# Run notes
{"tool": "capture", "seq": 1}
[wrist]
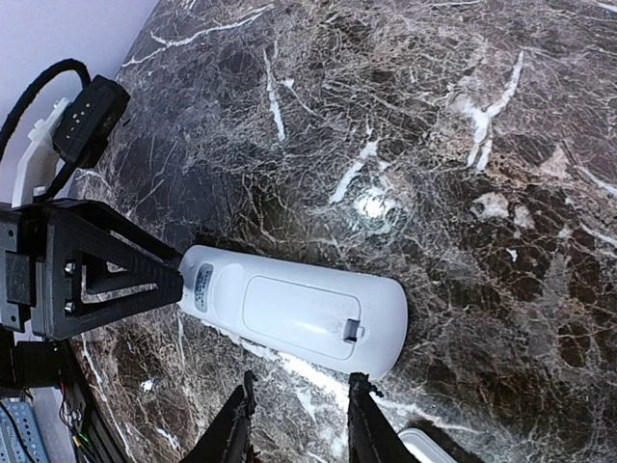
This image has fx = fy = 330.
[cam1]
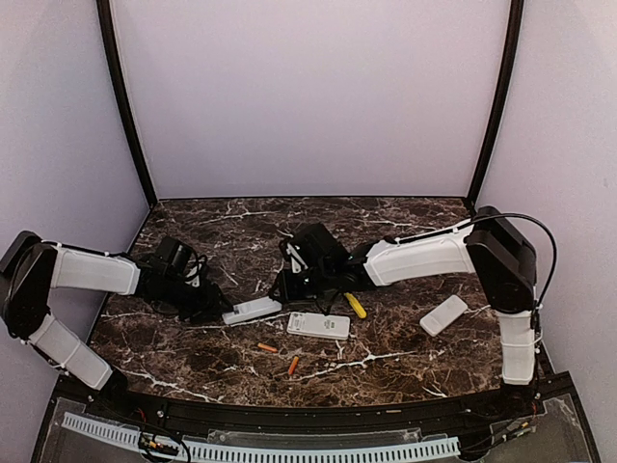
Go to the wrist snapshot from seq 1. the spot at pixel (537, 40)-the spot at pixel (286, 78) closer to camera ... the spot at pixel (537, 40)
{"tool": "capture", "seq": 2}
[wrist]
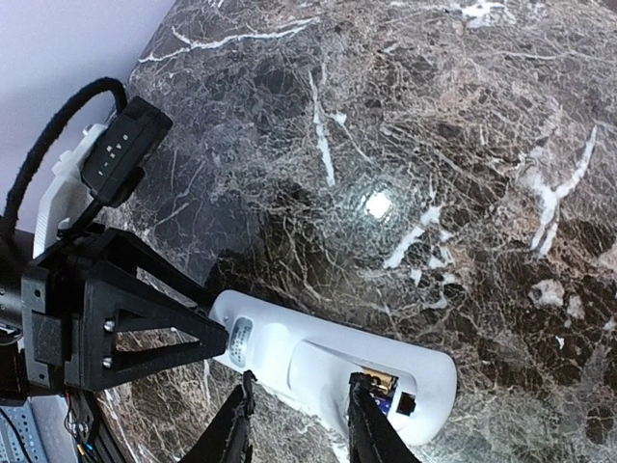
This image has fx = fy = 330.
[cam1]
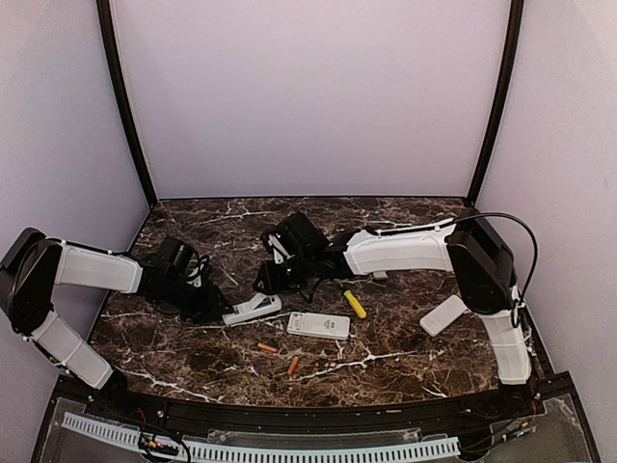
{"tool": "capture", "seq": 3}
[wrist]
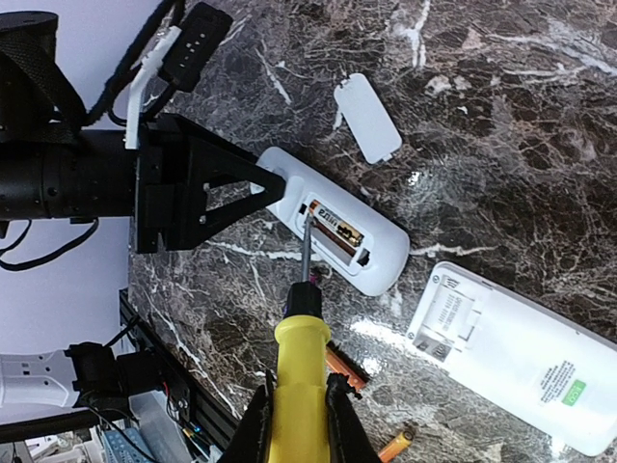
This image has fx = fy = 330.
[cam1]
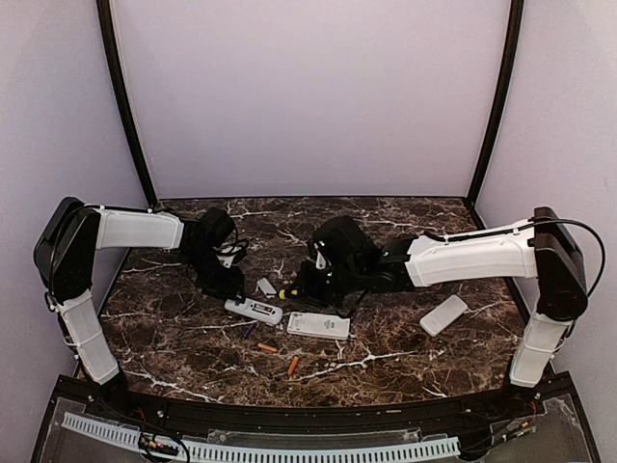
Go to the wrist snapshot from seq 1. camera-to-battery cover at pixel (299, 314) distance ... 0.142 m
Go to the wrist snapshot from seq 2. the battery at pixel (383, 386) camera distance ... 0.127 m
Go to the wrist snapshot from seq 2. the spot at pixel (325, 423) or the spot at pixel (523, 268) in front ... the spot at pixel (523, 268)
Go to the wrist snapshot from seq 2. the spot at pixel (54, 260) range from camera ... 0.125 m
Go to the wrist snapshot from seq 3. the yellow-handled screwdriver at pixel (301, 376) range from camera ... 0.090 m
